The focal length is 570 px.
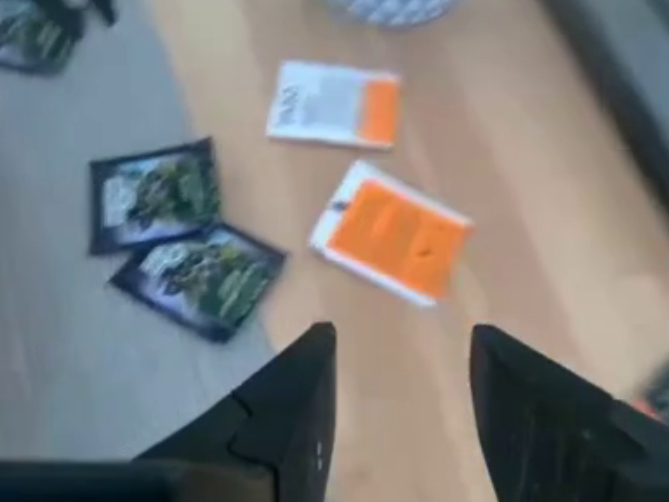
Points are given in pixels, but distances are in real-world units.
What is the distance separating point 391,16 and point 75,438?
1.127 ft

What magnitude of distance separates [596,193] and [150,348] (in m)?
0.299

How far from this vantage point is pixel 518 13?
45.6 cm

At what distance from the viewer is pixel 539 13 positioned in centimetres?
46.0

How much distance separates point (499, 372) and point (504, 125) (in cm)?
34.2

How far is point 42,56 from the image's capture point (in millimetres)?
377

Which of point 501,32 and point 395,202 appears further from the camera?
point 501,32

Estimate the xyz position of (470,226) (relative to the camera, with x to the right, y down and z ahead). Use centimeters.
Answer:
(8.5, -1.5, 35.4)

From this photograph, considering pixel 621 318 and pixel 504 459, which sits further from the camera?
pixel 621 318

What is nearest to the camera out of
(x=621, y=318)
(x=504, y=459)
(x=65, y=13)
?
(x=504, y=459)

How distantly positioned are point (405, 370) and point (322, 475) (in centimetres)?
22.5

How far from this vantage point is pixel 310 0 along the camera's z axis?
0.433 metres

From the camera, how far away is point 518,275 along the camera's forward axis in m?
0.342

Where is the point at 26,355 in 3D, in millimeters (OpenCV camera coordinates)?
(-155, 53, 288)

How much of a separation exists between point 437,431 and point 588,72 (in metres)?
0.301

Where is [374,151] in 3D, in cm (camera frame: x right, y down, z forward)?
(2.7, -6.5, 37.4)

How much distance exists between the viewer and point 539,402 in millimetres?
74

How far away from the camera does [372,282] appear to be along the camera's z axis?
1.078 ft

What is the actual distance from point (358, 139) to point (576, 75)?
0.614ft

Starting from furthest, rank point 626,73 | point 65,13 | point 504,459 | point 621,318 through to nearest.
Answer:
1. point 626,73
2. point 621,318
3. point 65,13
4. point 504,459

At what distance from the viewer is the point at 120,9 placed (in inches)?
16.02

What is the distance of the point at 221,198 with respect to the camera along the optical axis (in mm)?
341

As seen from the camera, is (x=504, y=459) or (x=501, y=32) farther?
(x=501, y=32)
